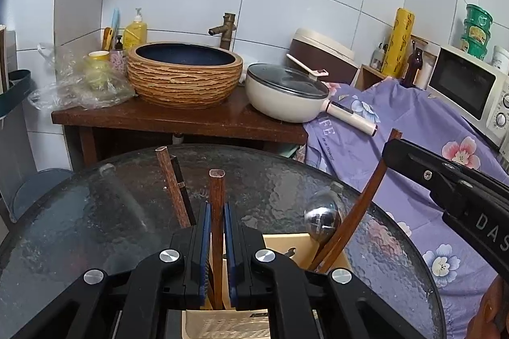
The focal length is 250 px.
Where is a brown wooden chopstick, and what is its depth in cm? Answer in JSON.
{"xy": [327, 256], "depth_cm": 19.9}
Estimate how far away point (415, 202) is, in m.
0.580
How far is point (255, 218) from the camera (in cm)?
41.9
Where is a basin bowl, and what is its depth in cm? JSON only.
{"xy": [169, 74], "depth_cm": 63.1}
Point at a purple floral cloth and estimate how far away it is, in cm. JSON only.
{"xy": [338, 149], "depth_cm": 72.2}
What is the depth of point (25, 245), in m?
0.272
